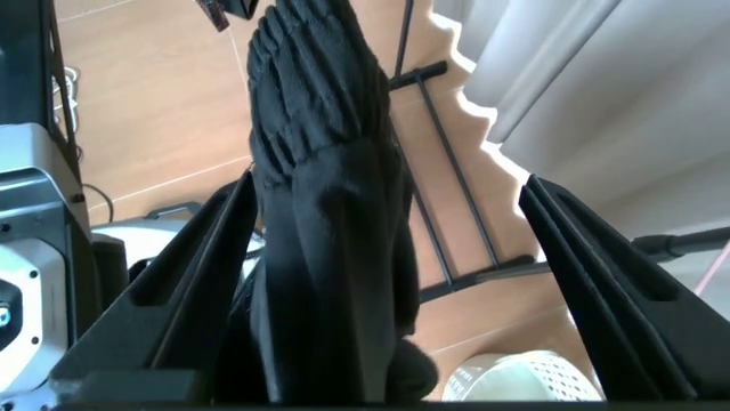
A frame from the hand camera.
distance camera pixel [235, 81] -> About 4.6 ft.
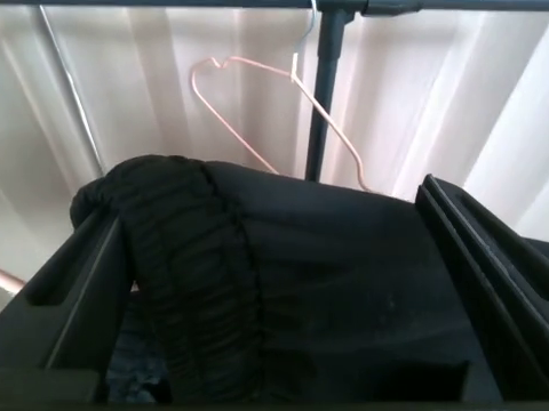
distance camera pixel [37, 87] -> About 2.0 ft.
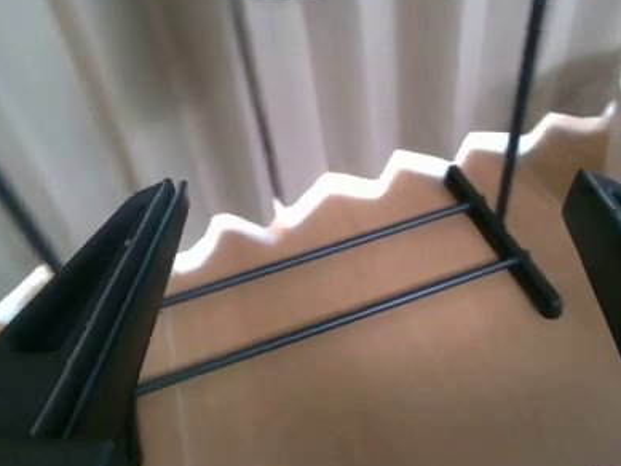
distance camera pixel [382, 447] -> About 2.6 ft.
